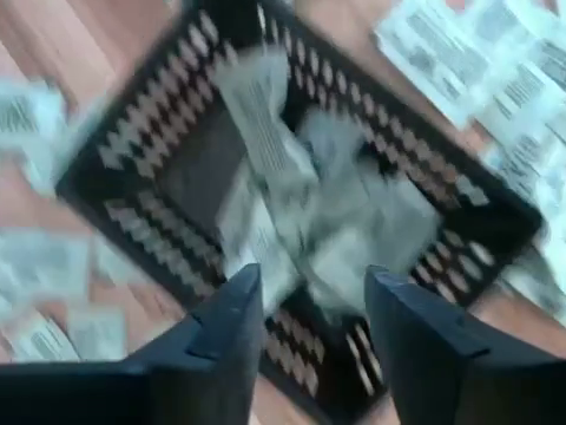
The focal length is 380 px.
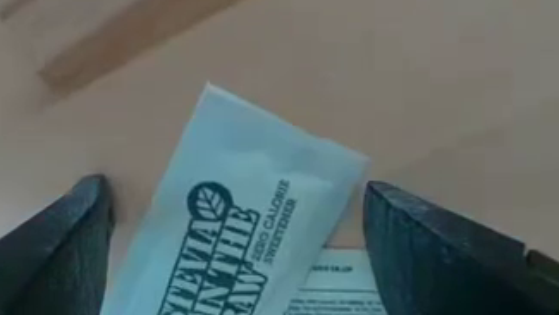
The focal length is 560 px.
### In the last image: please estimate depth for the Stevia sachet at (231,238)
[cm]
About 11 centimeters.

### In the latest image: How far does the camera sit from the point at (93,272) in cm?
About 9 centimeters.

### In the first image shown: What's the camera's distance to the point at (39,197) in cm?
About 21 centimeters.

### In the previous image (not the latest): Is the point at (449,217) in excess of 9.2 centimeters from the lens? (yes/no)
Yes.

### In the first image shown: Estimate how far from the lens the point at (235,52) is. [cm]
About 18 centimeters.

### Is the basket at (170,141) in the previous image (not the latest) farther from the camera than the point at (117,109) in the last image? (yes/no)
Yes.

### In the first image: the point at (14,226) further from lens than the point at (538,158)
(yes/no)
Yes.

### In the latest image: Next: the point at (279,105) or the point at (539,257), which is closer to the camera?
The point at (539,257).

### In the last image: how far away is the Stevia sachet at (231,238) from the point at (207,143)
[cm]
About 2 centimeters.

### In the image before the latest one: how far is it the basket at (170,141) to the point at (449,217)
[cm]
About 14 centimeters.

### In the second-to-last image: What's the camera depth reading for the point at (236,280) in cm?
About 9 centimeters.

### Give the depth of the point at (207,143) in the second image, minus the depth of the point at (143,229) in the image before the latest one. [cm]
-7 centimeters.

